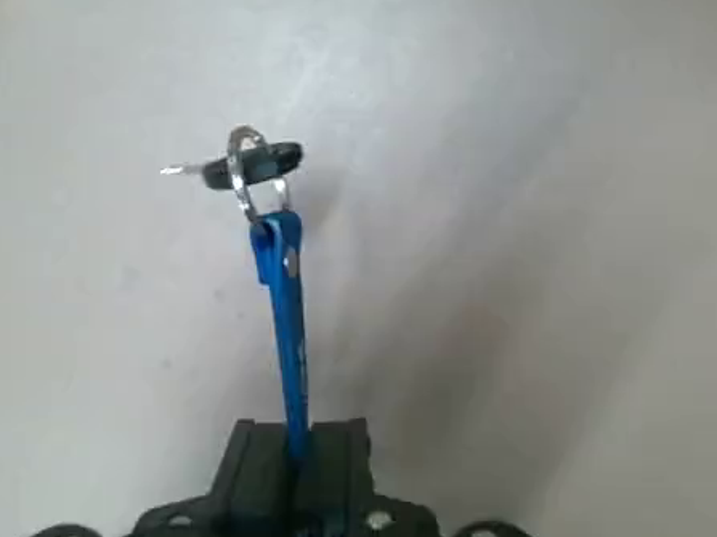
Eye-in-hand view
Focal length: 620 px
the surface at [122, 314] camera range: 274 mm
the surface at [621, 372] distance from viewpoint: 279 mm
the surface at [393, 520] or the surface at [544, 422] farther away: the surface at [544, 422]
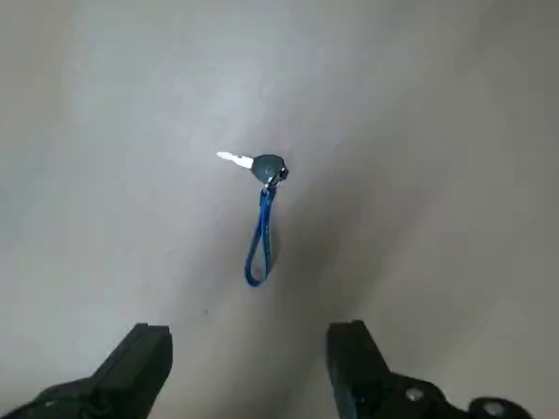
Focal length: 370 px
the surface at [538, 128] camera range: 346 mm
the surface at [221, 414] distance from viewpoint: 387 mm
